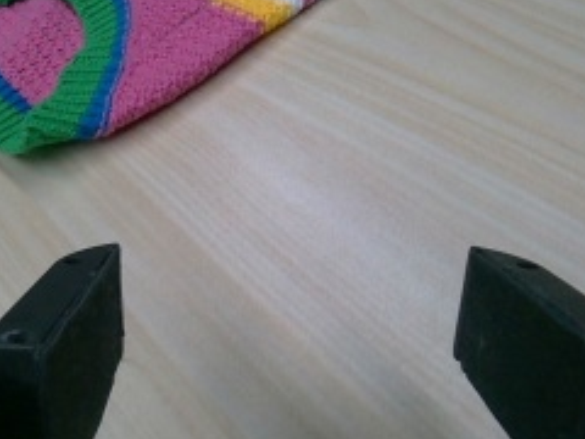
Is it more than 0.29m from the camera to point x=118, y=149?
Answer: No
distance from camera to point x=498, y=81? Answer in a sentence.
Answer: The estimated depth of point x=498, y=81 from the camera is 0.176m.
Which is farther away in this picture, point x=171, y=435 or point x=145, y=35? Answer in a sentence.
Answer: Of point x=171, y=435 and point x=145, y=35, the more distant from the viewpoint is point x=145, y=35.
Looking at this photo, is point x=474, y=259 or point x=174, y=271 farther from where the picture was taken? Answer in a sentence.
Answer: Measured from the camera, the farther of point x=474, y=259 and point x=174, y=271 is point x=174, y=271.
distance from camera to point x=235, y=323? Answer in a sentence.
Answer: The distance between the camera and point x=235, y=323 comes out to 0.140m.
Point x=118, y=149 is how far from point x=171, y=435? Answer in a sentence.
Answer: Going straight from point x=171, y=435 to point x=118, y=149 covers 0.099m.
Could you work out the distance between point x=235, y=323 and point x=174, y=271? Answer in a sentence.
Answer: Taking depth into account, point x=235, y=323 and point x=174, y=271 are 0.025m apart.
